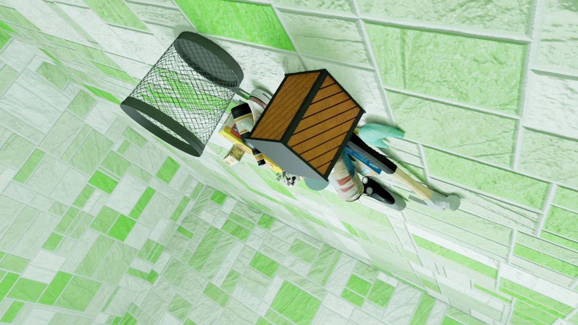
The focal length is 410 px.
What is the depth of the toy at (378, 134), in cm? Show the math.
Edges: (359, 128), (403, 137)
Actual size across the line of sight: about 9.8 cm
Size in pixels = sqrt((403 - 359)^2 + (137 - 128)^2) = 45 px
Distance = focal length * actual size / size in pixels = 410 * 9.8 / 45 = 89.3 cm
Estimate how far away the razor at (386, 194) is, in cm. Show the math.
Edges: (362, 184), (406, 205)
Actual size across the line of sight: about 14.2 cm
Size in pixels = sqrt((406 - 362)^2 + (205 - 184)^2) = 49 px
Distance = focal length * actual size / size in pixels = 410 * 14.2 / 49 = 118.8 cm
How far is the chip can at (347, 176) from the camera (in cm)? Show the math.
Edges: (338, 158), (358, 199)
Actual size across the line of sight: about 11.7 cm
Size in pixels = sqrt((358 - 338)^2 + (199 - 158)^2) = 46 px
Distance = focal length * actual size / size in pixels = 410 * 11.7 / 46 = 104.3 cm
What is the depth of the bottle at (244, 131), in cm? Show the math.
Edges: (239, 104), (260, 165)
Actual size across the line of sight: about 18.5 cm
Size in pixels = sqrt((260 - 239)^2 + (165 - 104)^2) = 65 px
Distance = focal length * actual size / size in pixels = 410 * 18.5 / 65 = 116.7 cm
